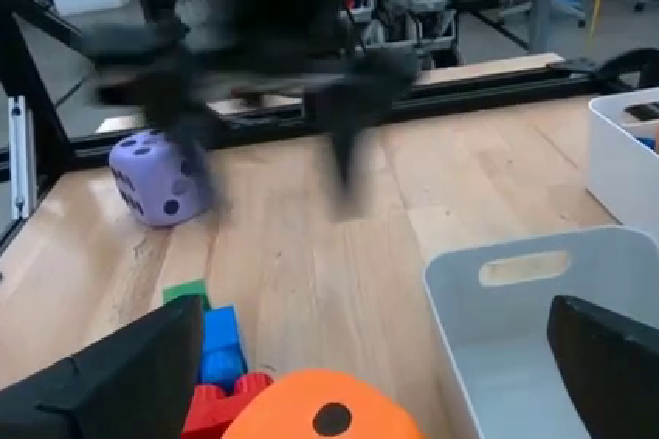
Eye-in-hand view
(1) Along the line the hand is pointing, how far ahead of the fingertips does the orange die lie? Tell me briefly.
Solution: 7.1 cm forward.
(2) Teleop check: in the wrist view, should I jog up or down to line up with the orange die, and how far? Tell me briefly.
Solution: Approximately 10.0 cm down.
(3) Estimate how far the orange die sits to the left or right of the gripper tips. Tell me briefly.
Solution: Roughly 1.7 cm left for the orange die.
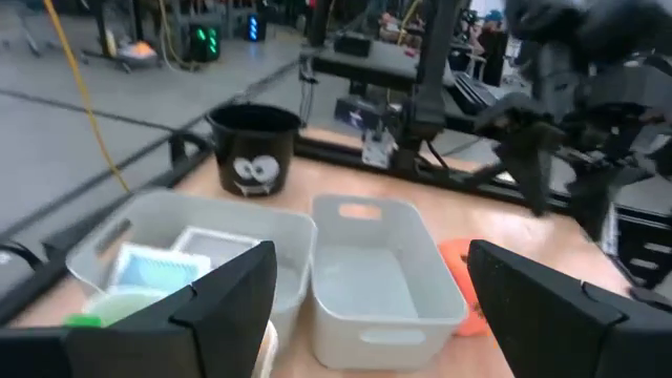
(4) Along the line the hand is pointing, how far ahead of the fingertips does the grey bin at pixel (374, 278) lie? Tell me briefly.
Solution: 27.2 cm forward.
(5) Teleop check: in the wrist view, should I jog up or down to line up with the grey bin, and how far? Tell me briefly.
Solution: Approximately 19.4 cm down.
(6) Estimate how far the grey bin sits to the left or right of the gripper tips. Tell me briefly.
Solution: Roughly 3.4 cm right for the grey bin.
